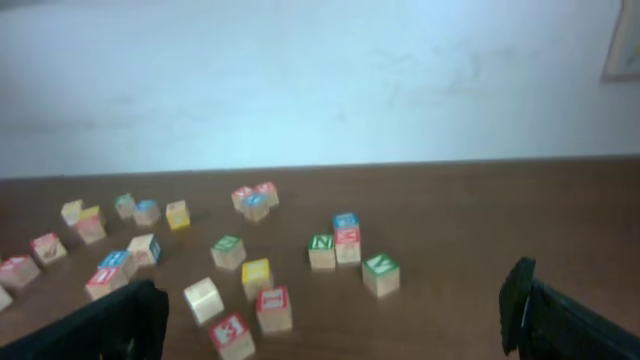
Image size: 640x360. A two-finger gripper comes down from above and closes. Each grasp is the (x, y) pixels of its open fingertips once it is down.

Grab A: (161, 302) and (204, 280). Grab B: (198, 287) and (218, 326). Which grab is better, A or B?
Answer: B

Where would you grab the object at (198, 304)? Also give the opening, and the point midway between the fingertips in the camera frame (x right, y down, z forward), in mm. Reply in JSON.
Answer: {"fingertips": [[183, 319], [227, 293]], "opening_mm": 52, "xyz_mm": [-125, 144, 365]}

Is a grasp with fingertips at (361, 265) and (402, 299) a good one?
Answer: Yes

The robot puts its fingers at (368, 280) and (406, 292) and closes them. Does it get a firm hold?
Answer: No

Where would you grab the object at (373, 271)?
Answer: [[357, 280], [403, 276]]

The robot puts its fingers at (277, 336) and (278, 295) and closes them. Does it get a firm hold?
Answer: Yes

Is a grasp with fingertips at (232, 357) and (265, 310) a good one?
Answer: No

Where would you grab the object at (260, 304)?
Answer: [[252, 319], [300, 310]]

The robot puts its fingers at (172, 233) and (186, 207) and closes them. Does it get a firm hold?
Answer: Yes

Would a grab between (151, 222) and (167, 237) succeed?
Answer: No

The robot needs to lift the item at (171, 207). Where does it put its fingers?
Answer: [[164, 223], [196, 214]]

